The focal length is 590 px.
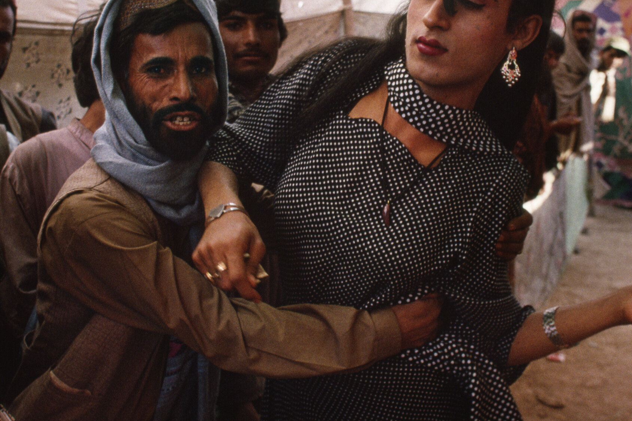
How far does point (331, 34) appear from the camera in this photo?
493 centimetres

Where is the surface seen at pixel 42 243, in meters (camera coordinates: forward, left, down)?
(1.34, 0.64, 0.08)

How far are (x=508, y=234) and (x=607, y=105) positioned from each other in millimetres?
8092

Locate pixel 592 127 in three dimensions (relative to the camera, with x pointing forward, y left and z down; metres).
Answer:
(8.27, -3.81, -1.15)

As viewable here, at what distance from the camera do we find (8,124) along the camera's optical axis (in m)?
2.65

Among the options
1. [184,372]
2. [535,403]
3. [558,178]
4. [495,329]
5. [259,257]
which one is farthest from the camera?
[558,178]

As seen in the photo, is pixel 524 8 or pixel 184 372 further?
pixel 184 372

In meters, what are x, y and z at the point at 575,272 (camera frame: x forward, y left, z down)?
(6.15, -2.66, 0.63)

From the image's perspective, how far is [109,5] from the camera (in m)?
1.50

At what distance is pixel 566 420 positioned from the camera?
3565mm

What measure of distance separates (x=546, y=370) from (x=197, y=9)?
3.60 meters

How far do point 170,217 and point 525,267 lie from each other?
136 inches

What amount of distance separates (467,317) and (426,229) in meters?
0.26

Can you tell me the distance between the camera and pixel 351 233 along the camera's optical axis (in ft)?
4.39

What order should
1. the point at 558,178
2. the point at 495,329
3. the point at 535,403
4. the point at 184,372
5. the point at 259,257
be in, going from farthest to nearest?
the point at 558,178, the point at 535,403, the point at 184,372, the point at 495,329, the point at 259,257

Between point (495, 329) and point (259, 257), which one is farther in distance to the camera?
point (495, 329)

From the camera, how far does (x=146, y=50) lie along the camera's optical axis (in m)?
1.51

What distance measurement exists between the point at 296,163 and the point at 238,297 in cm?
49

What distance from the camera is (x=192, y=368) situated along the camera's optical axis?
5.73 feet

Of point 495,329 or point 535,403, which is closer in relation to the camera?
point 495,329

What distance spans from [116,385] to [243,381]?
583 millimetres

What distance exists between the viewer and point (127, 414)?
157 cm

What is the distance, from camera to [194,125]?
1548mm
